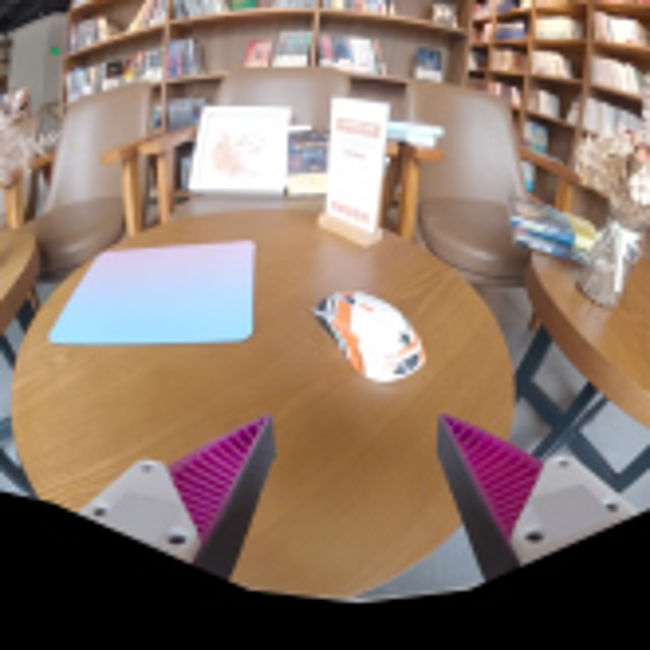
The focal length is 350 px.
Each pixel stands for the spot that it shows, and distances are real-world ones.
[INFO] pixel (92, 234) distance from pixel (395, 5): 202.4 cm
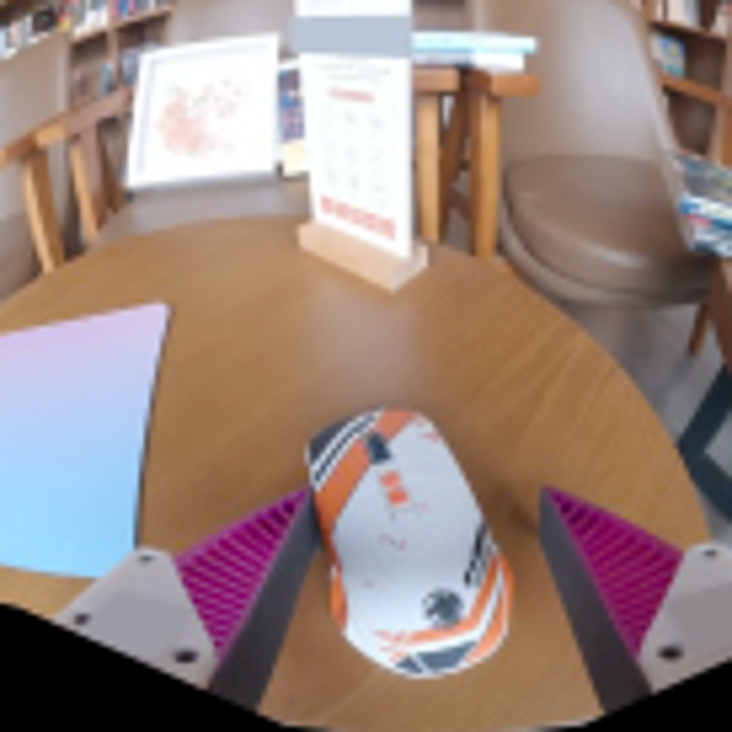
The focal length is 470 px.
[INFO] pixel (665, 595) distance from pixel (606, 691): 2.6 cm
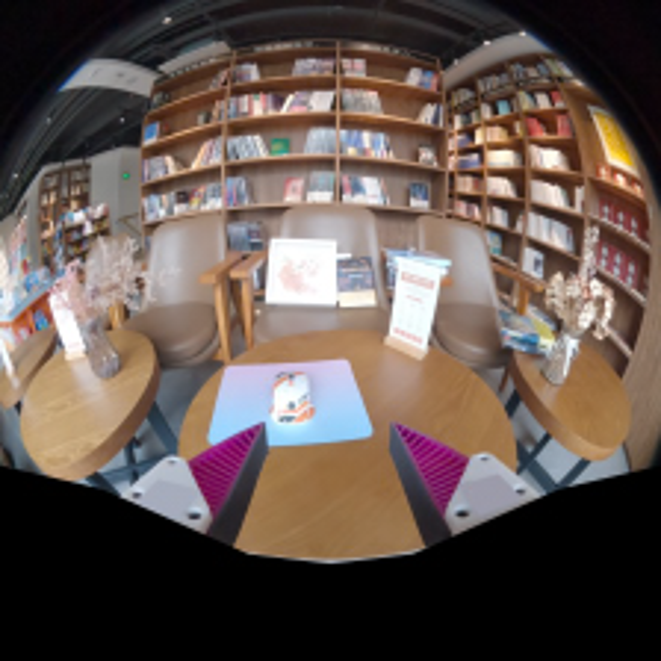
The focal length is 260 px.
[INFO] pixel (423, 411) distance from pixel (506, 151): 281.7 cm
